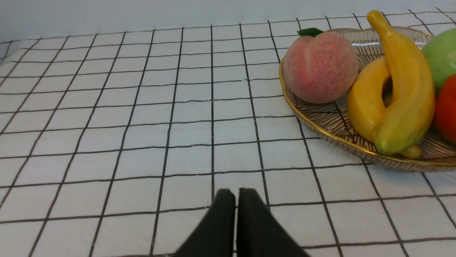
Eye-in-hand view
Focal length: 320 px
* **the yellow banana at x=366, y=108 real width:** 3.4 centimeters
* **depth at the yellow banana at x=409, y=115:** 27.8 centimeters
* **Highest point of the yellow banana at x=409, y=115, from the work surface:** 8.1 centimeters
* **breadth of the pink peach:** 7.4 centimeters
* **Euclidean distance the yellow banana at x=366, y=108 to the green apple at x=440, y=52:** 9.4 centimeters
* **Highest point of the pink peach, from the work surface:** 8.0 centimeters
